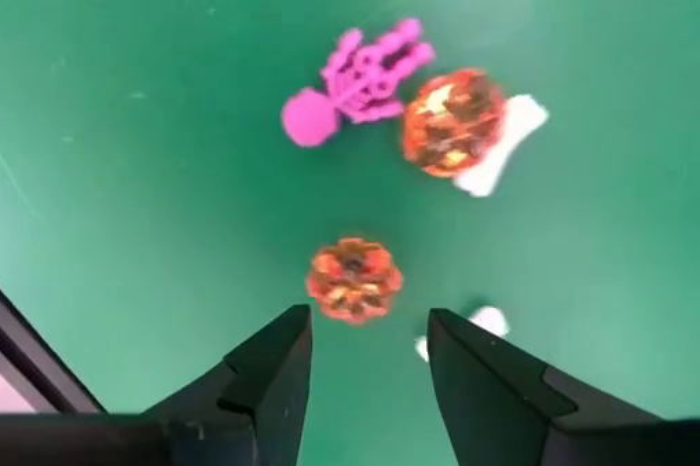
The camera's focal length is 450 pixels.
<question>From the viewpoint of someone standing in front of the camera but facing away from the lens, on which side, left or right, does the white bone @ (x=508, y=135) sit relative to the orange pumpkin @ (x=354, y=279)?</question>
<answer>Right</answer>
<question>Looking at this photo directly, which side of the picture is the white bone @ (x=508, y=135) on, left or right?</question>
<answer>Right</answer>
